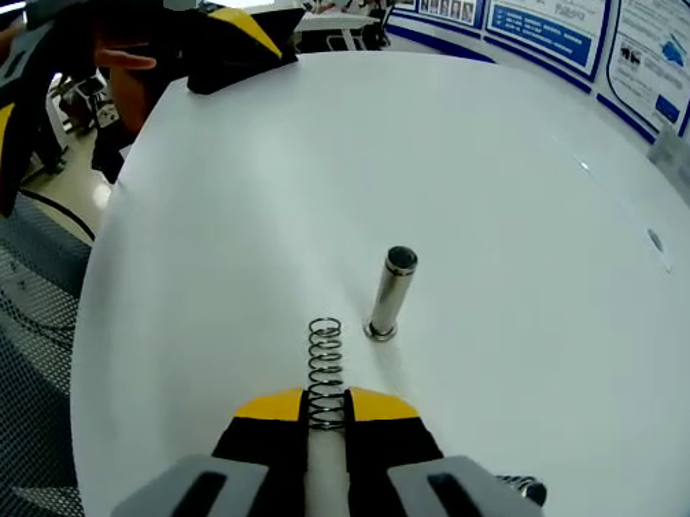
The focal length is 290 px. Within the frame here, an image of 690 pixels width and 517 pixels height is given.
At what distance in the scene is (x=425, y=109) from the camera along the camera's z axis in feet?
1.087

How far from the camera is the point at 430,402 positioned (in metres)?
0.122

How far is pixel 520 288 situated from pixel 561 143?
0.337 meters

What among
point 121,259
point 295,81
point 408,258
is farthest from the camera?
point 295,81

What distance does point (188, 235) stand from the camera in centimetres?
18.2

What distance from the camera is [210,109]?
1.083 feet

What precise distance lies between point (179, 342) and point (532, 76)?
1152 millimetres

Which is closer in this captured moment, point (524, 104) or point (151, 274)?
point (151, 274)

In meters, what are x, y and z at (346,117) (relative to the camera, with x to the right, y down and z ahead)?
(0.003, -0.159, 0.299)

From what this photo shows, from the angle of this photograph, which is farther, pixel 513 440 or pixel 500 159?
pixel 500 159

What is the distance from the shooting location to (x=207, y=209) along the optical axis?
199 millimetres

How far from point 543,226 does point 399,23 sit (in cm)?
415.5

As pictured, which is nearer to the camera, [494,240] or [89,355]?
[89,355]

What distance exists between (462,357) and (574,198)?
0.240m

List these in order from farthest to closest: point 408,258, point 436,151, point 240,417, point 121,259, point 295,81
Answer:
point 295,81 > point 436,151 > point 121,259 > point 408,258 > point 240,417

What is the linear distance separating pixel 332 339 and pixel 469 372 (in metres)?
0.073

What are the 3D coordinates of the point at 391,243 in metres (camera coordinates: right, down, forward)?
(0.030, -0.010, 0.183)

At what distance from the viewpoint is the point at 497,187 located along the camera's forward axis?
0.755ft

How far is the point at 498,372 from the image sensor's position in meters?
0.130

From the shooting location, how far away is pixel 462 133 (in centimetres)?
29.2

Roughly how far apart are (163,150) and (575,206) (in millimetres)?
449

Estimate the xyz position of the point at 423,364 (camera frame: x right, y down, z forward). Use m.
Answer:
(0.039, 0.052, 0.134)

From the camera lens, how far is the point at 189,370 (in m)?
0.124
